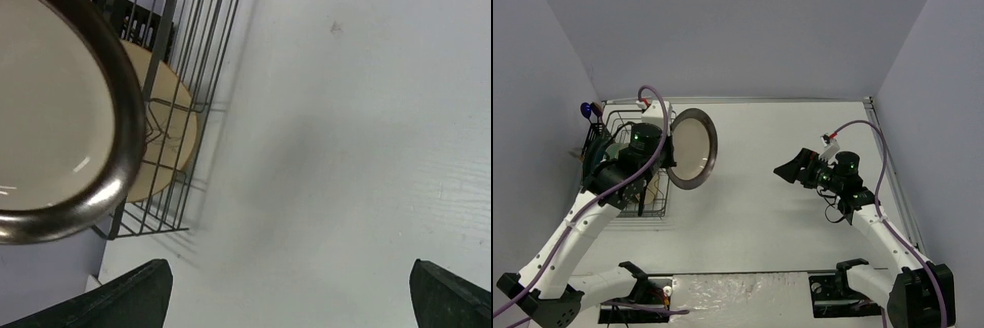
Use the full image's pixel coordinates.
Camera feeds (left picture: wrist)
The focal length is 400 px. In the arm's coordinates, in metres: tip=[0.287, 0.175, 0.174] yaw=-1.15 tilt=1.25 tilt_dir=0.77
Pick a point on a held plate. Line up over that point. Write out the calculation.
Held plate: pixel (27, 122)
Spot straight below the gripper: (478, 287)
Offset right in the picture ≈ -0.210 m
Offset up in the picture ≈ 0.116 m
Picture right, in the arm's axes = (cos(yaw), sin(yaw)) = (cos(-1.15), sin(-1.15)) = (0.408, -0.913)
Picture up, in the arm's axes = (-sin(yaw), cos(yaw)) = (0.913, 0.408)
Move = offset right × picture right + offset up × picture up = -0.210 × (0.408, -0.913) + 0.116 × (0.913, 0.408) = (0.020, 0.239) m
Target = tip + move = (0.287, 0.175) + (0.020, 0.239) = (0.307, 0.414) m
Length of the move = √(0.020² + 0.239²) = 0.240 m
Lined up already (within 0.02 m)? 0.240 ≥ 0.02, so no
